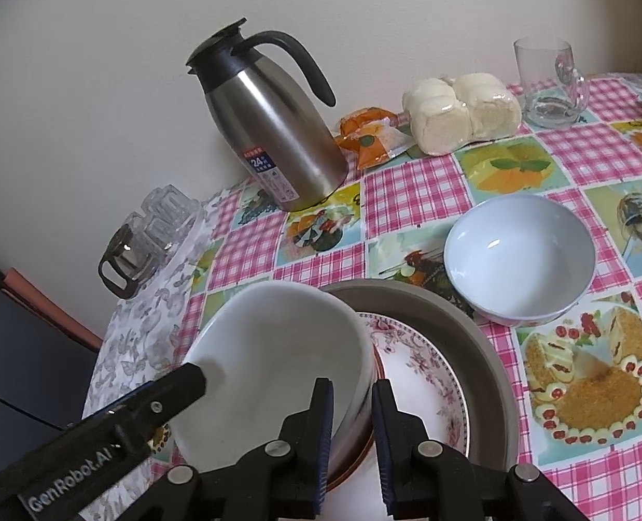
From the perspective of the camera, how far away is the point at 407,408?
18.2 centimetres

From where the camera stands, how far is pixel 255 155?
0.391 metres

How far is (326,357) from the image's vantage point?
163 mm

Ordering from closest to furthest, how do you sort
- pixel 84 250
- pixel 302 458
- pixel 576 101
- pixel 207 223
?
pixel 302 458, pixel 576 101, pixel 207 223, pixel 84 250

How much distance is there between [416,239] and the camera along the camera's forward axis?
311 millimetres

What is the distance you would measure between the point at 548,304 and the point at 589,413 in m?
0.086

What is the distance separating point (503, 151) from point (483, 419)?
1.053 ft

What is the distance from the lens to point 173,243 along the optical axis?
0.579 meters

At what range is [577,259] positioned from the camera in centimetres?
17.4

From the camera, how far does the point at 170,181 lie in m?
0.674

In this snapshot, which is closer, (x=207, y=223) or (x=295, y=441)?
(x=295, y=441)

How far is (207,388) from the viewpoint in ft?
0.532

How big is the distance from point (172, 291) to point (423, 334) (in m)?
0.462

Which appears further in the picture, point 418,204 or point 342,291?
point 418,204

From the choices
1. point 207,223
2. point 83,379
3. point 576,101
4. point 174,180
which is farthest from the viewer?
point 83,379

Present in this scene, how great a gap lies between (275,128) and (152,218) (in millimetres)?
327

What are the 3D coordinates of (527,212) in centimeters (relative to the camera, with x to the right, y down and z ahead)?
(16.4, -4.4, 21.7)

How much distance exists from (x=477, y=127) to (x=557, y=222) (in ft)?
0.648

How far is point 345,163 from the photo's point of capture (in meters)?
0.457

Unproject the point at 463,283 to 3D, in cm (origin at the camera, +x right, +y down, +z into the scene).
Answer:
(10.4, 1.5, 21.6)

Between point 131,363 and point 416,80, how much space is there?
69.1cm

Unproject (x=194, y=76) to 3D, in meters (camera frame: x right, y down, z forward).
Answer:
(-0.242, -0.354, 0.497)
